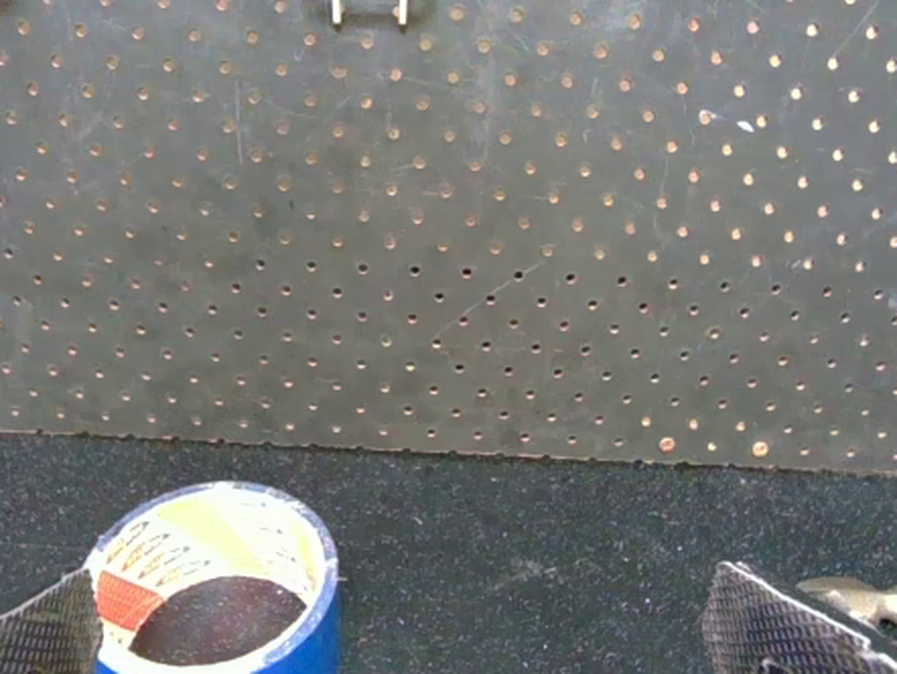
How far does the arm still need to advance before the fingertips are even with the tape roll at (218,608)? about 123 millimeters
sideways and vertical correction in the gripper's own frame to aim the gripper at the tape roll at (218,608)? 81 millimeters left / 145 millimeters down
